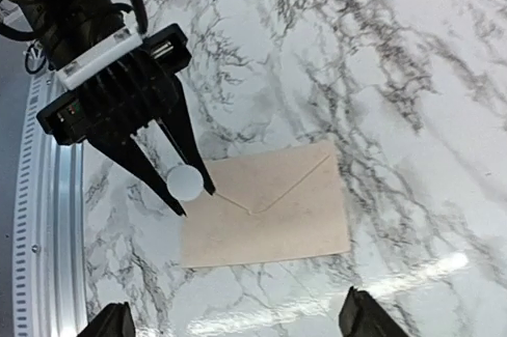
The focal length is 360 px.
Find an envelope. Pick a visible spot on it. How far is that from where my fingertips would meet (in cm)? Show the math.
Where the fingertips would meet: pixel (229, 321), depth ≈ 9.4 cm
Envelope: pixel (276, 208), depth ≈ 33.3 cm
Ahead = object depth − fingertip depth = 33.3 − 9.4 = 23.9 cm
Right of the fingertips ≈ 4.8 cm
Down from the fingertips ≈ 1.4 cm
Distance = √(ahead² + right² + down²) = √(23.9² + 4.8² + 1.4²) = 24.4 cm
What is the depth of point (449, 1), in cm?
37.8
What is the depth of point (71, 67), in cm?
13.8
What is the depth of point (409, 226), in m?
0.29
